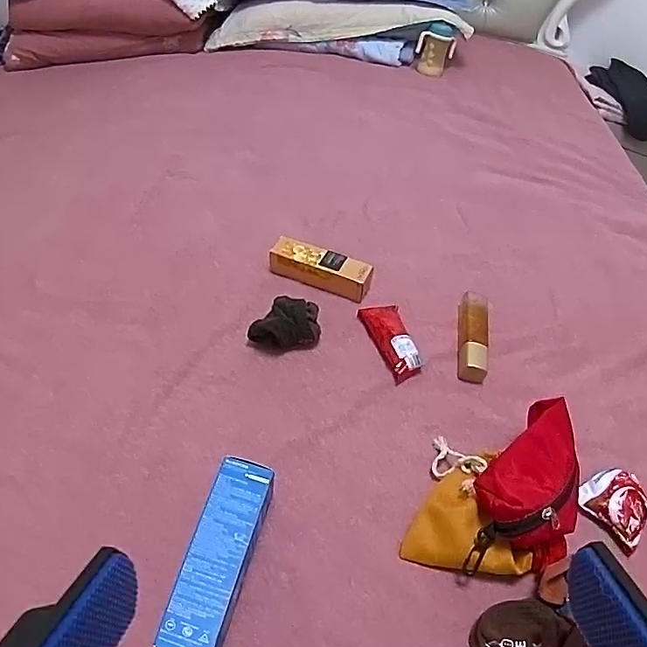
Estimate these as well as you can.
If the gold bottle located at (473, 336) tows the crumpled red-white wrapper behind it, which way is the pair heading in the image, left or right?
Left
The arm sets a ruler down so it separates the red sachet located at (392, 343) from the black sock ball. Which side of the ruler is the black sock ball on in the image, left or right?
Left
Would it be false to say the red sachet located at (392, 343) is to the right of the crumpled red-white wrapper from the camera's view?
Yes
